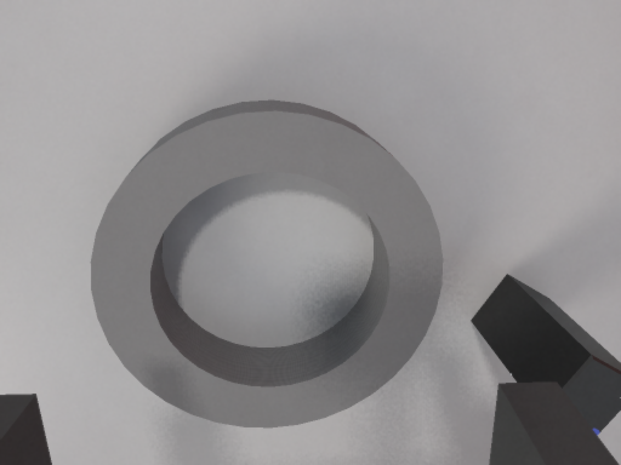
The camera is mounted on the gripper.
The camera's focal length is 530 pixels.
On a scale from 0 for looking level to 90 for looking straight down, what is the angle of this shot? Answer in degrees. 68
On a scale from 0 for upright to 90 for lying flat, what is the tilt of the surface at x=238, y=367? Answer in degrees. 0
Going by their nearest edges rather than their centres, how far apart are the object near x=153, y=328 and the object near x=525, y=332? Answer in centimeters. 2.8
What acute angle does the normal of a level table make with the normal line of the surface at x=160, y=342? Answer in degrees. 1
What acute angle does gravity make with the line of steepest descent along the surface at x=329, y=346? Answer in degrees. 0
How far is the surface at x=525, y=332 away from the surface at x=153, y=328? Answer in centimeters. 12.4
